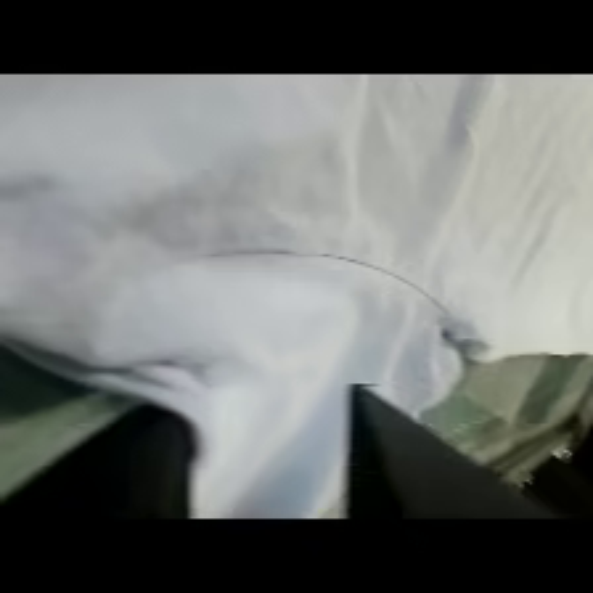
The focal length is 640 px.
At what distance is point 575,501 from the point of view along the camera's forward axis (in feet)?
1.978

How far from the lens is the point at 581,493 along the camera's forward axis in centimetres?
60.9

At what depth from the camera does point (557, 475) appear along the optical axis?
24.48 inches

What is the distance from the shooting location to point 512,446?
1.788ft

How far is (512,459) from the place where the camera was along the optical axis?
554mm
